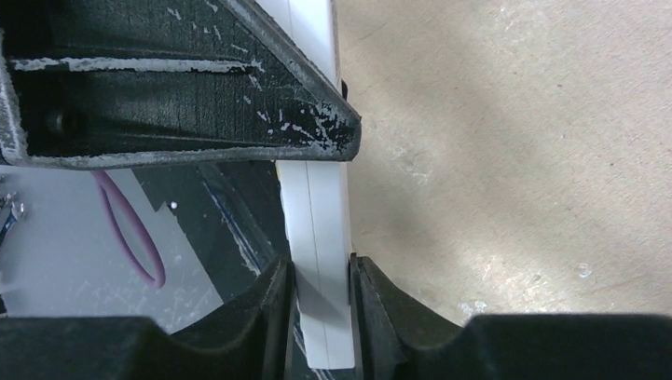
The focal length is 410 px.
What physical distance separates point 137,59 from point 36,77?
0.070 ft

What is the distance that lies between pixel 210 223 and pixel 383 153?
149mm

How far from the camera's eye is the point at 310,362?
0.157 meters

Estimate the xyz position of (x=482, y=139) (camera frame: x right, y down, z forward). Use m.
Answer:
(0.071, -0.025, 0.199)

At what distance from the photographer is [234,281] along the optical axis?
29.4 cm

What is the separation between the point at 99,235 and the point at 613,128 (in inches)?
16.56

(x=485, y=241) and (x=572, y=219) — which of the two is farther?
(x=485, y=241)

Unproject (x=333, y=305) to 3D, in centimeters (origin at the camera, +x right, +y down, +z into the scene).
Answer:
(-0.1, 4.1, 14.2)

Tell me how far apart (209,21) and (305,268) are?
0.267ft

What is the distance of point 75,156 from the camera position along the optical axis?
0.092m

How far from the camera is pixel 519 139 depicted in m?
0.190

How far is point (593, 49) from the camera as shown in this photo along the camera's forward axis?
0.560ft

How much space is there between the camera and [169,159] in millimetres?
99

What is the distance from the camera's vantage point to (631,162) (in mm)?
168

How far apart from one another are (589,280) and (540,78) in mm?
93

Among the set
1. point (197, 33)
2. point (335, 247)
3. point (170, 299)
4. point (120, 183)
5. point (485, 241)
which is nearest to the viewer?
point (197, 33)

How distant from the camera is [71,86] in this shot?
0.093 m

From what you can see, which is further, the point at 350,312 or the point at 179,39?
the point at 350,312

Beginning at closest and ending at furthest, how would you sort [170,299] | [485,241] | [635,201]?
1. [635,201]
2. [485,241]
3. [170,299]

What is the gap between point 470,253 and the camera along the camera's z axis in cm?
20.8

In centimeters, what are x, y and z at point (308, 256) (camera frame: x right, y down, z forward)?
(-0.9, 2.2, 13.4)

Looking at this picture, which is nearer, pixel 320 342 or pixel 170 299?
pixel 320 342

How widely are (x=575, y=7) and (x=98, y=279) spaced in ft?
1.469
